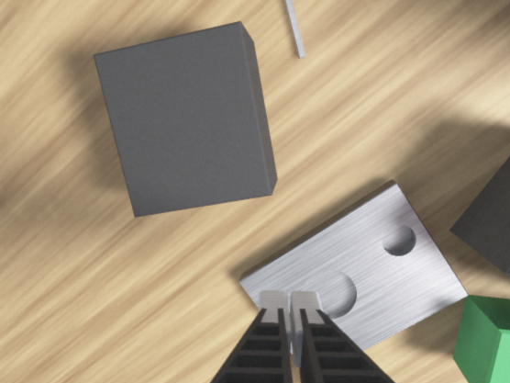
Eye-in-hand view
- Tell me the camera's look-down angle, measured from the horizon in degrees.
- 78°.
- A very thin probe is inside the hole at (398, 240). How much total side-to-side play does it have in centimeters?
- 1.5 centimeters.
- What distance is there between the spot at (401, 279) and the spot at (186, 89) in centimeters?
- 12.3 centimeters.
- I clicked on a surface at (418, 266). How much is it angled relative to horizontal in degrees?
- 0°.
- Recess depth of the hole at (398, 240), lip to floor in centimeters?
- 0.8 centimeters.
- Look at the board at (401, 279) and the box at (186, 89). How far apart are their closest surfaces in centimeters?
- 2.9 centimeters.
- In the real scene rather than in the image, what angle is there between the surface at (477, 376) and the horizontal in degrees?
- 90°.
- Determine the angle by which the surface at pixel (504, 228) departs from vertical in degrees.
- 0°.
